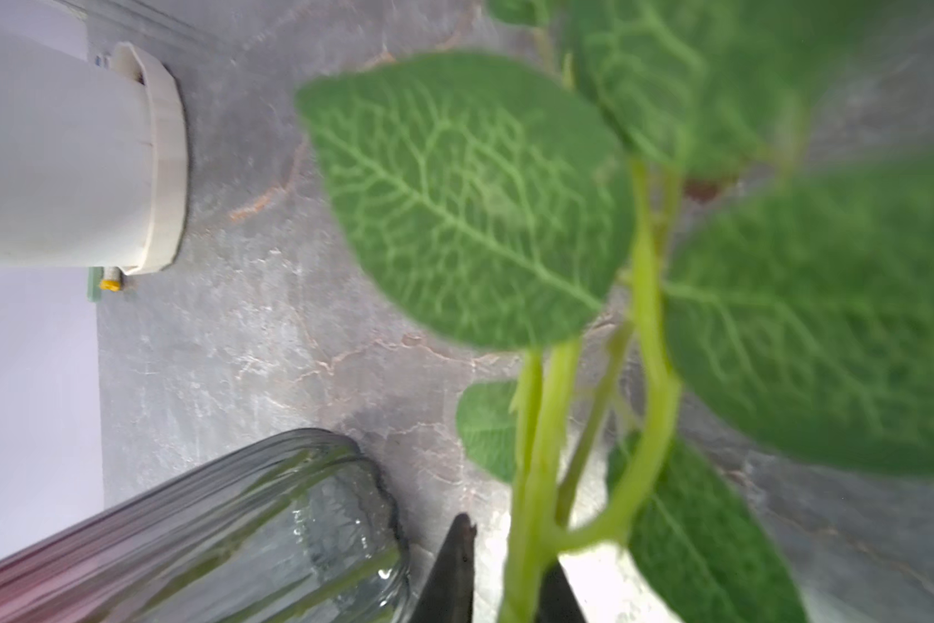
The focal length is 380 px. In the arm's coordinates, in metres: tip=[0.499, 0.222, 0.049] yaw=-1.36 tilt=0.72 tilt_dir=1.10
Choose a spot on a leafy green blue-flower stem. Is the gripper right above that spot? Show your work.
Leafy green blue-flower stem: at (532, 533)
Going straight down, the gripper lands at: (544, 495)
Offset right in the image ≈ 0.017 m (measured in the arm's xy plane; from this camera angle, the point appears left of the landing spot)
Offset up in the image ≈ 0.013 m (measured in the arm's xy plane; from this camera angle, the point appears below the landing spot)
Image right, in the arm's axes = (cos(yaw), sin(yaw)) = (cos(-1.36), sin(-1.36)) = (0.209, -0.978)
Image up, in the arm's axes = (-sin(yaw), cos(yaw)) = (0.978, 0.209)
Move = offset right × image right + offset up × image up = 0.017 × (0.209, -0.978) + 0.013 × (0.978, 0.209) = (0.016, -0.014) m
Target = tip + move = (0.499, 0.222) + (0.016, -0.014) = (0.515, 0.208) m
Distance to move = √(0.016² + (-0.014)²) = 0.021 m
Lined up (within 0.02 m)? 0.021 ≥ 0.02, so no
